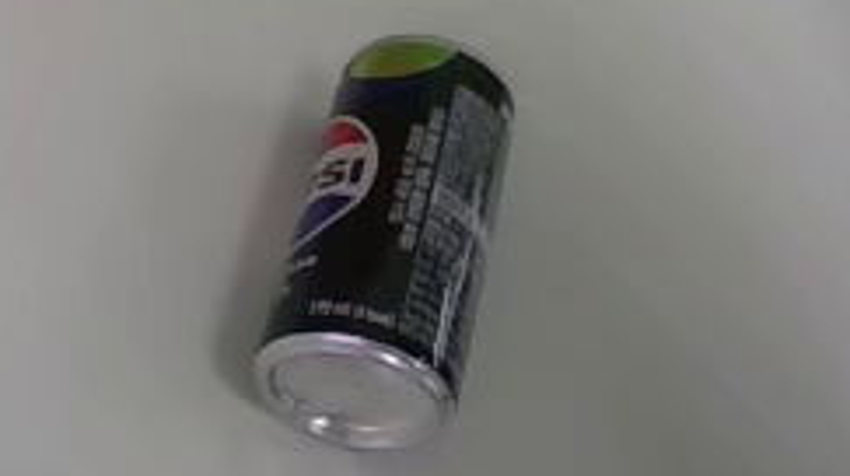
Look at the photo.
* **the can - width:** 2.0 in
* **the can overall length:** 4.4 in
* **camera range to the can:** 13.6 in
